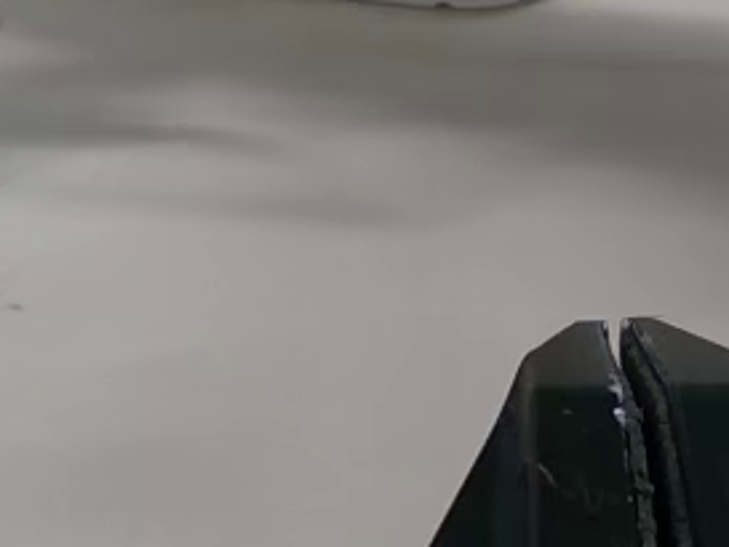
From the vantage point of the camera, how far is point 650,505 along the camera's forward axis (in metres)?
0.07

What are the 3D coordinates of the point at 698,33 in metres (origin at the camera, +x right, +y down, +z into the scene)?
(0.094, -0.068, 0.286)

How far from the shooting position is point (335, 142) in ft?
0.89

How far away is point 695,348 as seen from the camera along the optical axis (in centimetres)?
8.0

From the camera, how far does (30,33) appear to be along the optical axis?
328 millimetres

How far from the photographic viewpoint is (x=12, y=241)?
26.7 centimetres

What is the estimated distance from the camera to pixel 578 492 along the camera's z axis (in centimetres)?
6.7

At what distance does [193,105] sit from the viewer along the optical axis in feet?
0.96

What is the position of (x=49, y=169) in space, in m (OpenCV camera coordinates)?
(-0.080, -0.027, 0.284)

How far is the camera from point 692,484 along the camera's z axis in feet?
0.21

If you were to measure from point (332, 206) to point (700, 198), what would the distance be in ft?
0.29

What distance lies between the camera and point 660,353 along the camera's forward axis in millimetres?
79

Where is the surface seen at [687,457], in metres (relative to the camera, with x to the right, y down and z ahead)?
(0.021, 0.012, 0.067)
